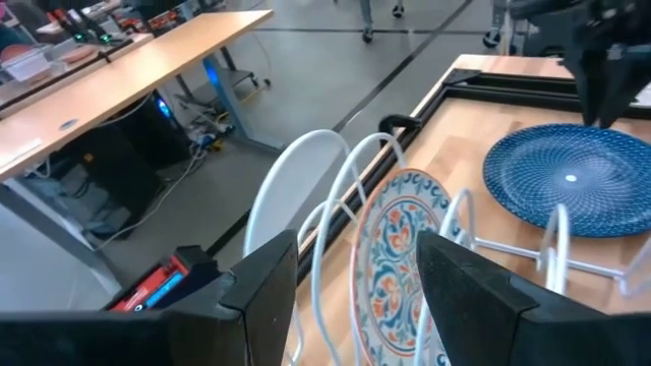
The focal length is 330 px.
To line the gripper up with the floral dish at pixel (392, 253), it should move 4.5 cm to the right and 9.9 cm down.
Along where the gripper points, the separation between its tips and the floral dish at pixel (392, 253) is 15.5 cm.
